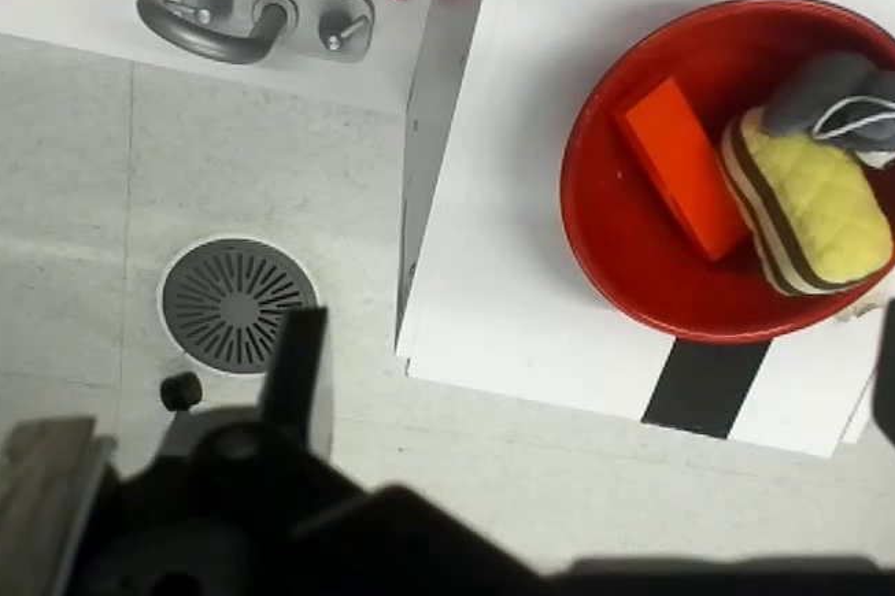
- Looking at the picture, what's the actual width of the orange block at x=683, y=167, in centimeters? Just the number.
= 3.3
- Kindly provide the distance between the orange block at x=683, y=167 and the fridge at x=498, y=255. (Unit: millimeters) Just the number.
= 102
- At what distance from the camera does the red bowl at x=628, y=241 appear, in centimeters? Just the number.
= 48.8
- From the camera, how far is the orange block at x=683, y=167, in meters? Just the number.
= 0.463
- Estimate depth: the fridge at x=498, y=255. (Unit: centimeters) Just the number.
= 50.8
